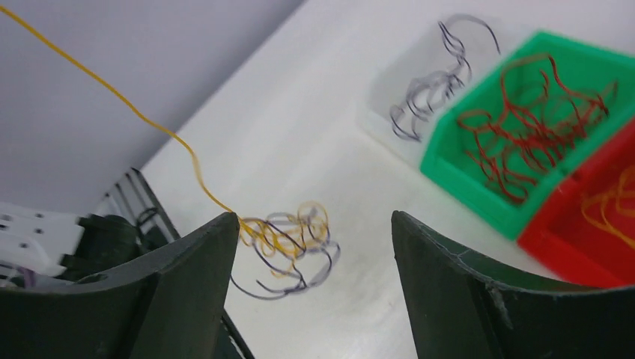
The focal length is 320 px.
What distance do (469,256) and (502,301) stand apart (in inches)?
1.25

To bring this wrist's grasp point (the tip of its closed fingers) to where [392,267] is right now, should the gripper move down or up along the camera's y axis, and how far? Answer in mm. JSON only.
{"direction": "down", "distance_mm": 78}

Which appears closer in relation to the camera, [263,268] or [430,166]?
[430,166]

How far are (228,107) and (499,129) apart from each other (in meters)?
0.490

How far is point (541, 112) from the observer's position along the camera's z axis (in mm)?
355

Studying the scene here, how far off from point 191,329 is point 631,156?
0.355 meters

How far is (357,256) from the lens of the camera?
0.378 metres

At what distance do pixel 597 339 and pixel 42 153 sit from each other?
0.776 metres

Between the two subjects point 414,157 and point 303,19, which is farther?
point 303,19

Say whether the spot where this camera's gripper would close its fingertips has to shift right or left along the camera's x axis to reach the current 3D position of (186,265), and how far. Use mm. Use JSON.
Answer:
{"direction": "left", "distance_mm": 35}

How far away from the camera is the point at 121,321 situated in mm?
62

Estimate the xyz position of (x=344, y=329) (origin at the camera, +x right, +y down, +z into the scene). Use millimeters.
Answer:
(31, 159, 343)

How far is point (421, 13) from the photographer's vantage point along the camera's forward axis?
540mm

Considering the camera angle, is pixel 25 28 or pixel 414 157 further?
pixel 25 28

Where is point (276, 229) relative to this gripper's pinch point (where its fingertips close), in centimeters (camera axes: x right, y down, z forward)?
(-5.2, 5.0, 29.6)

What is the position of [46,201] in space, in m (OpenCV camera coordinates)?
(-0.533, 0.041, 0.633)

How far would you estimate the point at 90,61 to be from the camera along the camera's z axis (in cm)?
57.4

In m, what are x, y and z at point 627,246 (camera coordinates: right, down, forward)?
(0.261, 0.055, 0.269)

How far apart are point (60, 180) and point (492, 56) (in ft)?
2.533

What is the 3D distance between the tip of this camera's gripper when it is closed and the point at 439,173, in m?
0.236

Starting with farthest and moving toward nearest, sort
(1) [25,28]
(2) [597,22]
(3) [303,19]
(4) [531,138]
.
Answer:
(3) [303,19] > (1) [25,28] > (2) [597,22] > (4) [531,138]

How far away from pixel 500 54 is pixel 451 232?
21.5 cm

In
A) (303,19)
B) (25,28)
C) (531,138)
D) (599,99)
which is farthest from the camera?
(303,19)

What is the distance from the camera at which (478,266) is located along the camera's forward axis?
8.3 cm

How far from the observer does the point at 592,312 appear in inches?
1.75

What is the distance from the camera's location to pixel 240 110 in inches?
24.66

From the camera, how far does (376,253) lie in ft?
1.213
